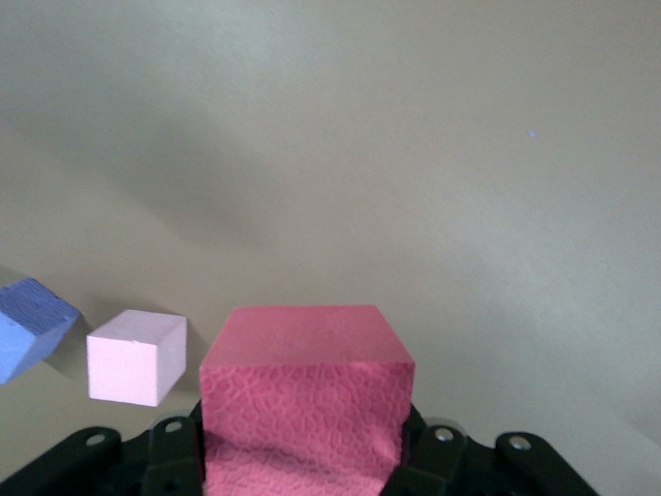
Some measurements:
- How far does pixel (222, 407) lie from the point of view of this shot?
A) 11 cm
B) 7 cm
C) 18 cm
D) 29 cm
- A)
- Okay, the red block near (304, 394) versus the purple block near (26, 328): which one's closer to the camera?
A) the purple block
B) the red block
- B)
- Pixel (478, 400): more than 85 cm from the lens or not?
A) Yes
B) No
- B)
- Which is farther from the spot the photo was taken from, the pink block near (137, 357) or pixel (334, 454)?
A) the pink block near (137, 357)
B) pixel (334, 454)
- A)
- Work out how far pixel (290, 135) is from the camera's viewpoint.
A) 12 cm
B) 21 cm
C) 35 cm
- C)
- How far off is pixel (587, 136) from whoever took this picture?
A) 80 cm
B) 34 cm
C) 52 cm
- B)
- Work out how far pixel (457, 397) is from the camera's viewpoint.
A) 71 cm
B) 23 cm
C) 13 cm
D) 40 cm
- D)
